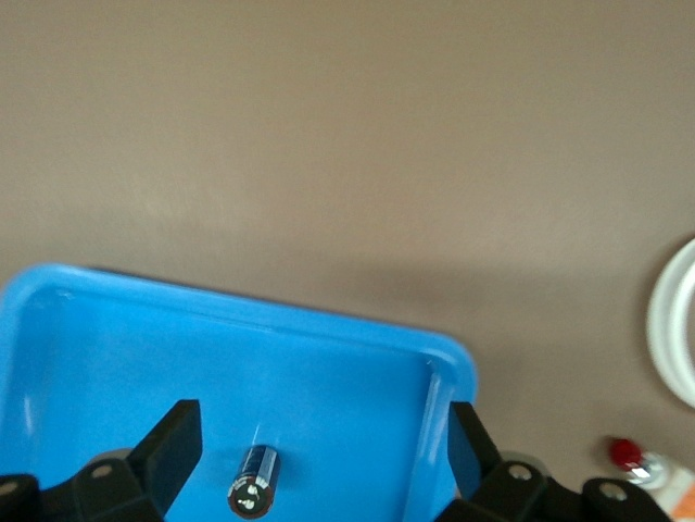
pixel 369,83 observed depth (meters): 0.318
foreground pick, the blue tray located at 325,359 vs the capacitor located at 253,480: capacitor
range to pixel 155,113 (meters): 0.307
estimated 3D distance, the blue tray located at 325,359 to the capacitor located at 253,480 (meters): 0.095
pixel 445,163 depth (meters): 0.325
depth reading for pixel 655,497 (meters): 0.321
